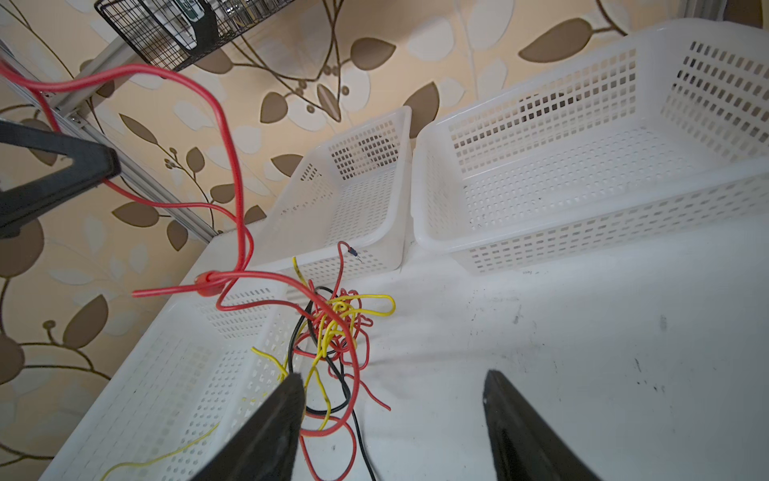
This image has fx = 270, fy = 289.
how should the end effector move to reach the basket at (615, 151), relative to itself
right: 0.307 meters, up: 0.015 meters and forward: 0.312 meters
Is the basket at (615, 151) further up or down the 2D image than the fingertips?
up
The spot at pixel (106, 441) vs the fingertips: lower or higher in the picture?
lower
